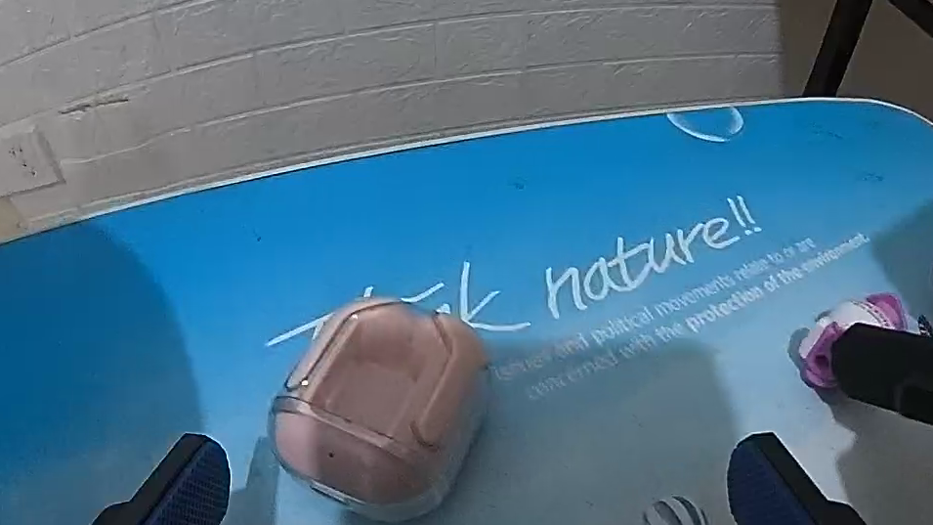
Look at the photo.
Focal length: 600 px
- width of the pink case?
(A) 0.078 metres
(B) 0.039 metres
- B
